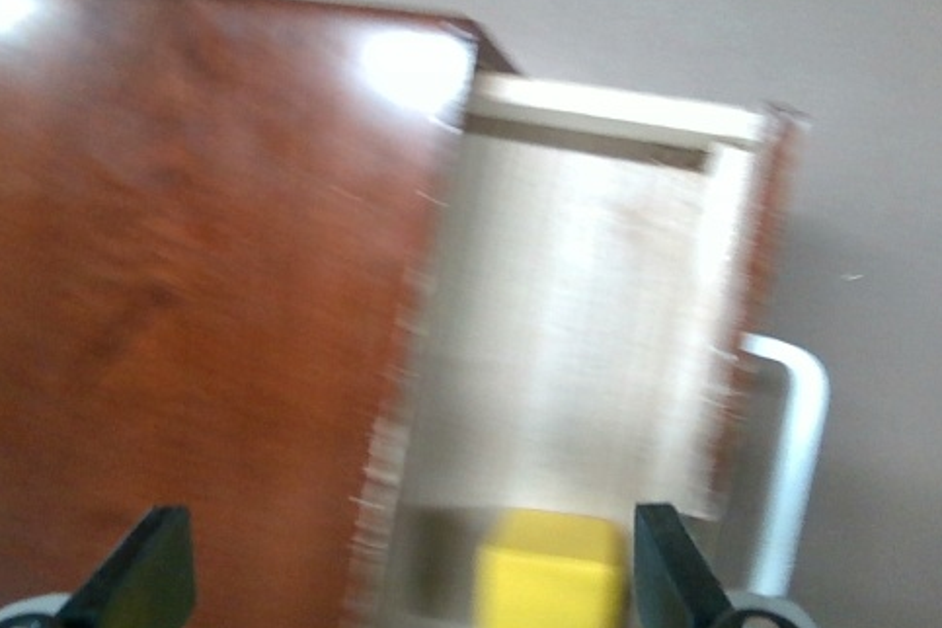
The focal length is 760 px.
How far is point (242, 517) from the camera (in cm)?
27.9
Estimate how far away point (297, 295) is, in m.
0.270
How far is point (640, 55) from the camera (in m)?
0.437
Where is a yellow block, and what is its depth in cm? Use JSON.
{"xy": [550, 597], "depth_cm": 27.6}
